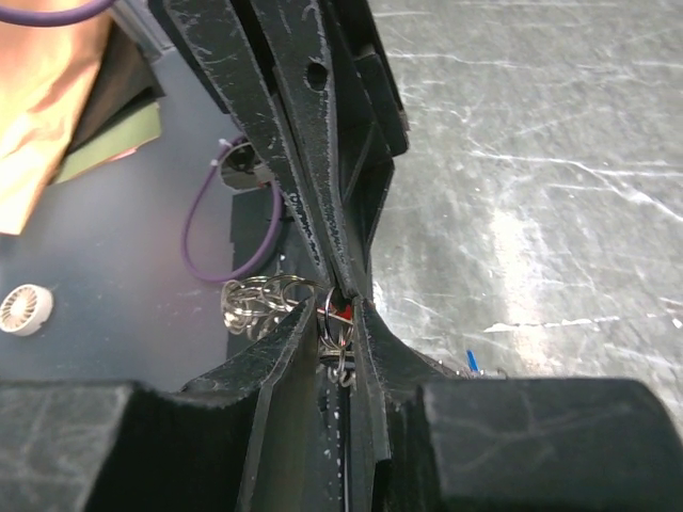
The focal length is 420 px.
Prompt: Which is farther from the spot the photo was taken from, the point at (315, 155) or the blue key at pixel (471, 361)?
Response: the blue key at pixel (471, 361)

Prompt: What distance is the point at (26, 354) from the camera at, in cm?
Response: approximately 50.1 centimeters

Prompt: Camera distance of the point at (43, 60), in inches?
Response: approximately 25.3 inches

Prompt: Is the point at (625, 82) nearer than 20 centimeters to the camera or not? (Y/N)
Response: N

